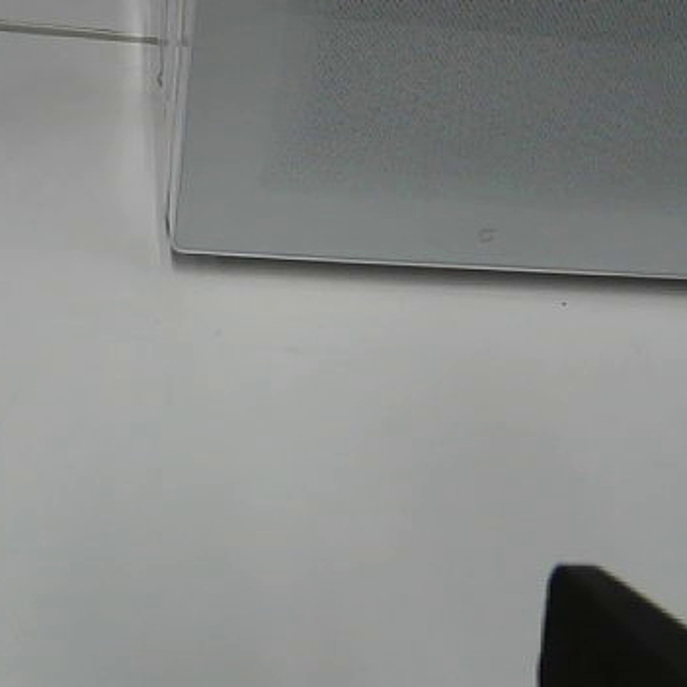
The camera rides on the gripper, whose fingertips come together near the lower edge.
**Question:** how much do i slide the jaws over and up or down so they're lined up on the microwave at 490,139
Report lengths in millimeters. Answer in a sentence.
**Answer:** Correction is 124 mm to the right and 35 mm up.

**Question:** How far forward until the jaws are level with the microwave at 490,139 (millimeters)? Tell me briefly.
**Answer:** 394 mm forward.

